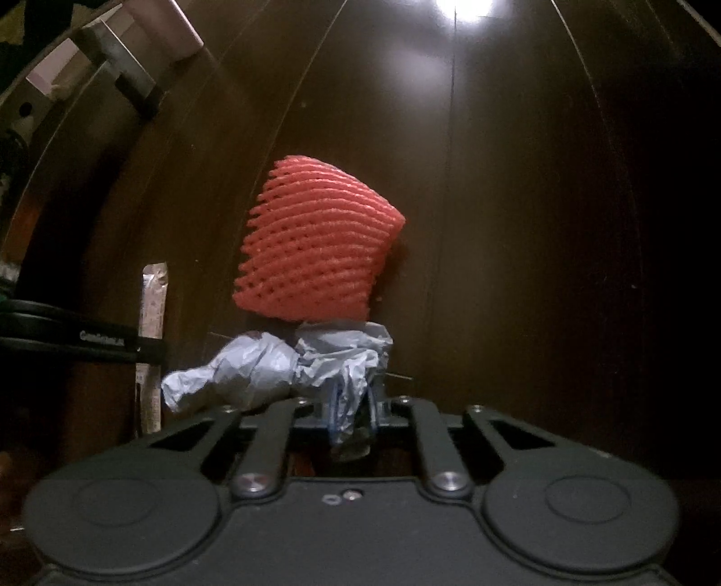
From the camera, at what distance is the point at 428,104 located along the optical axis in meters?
0.233

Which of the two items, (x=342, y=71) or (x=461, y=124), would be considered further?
(x=342, y=71)

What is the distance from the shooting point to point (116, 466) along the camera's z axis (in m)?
0.053

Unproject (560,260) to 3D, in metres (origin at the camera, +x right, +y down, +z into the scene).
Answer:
(0.136, -0.030, 0.186)

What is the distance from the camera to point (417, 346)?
19.1 centimetres

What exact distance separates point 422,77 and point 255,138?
0.156m

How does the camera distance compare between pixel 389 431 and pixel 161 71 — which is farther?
pixel 161 71

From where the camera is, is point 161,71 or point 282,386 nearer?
point 282,386

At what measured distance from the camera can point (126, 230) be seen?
0.272 meters

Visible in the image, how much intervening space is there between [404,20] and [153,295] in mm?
373

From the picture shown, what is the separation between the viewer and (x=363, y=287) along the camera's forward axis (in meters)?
0.172

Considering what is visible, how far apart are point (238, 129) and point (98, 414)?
0.293 metres

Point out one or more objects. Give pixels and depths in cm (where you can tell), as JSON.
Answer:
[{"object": "wrapper", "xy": [155, 293], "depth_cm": 22.9}, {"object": "red foam fruit net", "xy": [315, 243]}]

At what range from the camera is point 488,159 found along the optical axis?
0.696 ft

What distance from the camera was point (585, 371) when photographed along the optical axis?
0.543 feet

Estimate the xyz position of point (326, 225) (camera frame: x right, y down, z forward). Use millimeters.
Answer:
(-11, -41, 168)

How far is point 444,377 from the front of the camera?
183 millimetres

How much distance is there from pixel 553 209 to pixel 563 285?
54mm
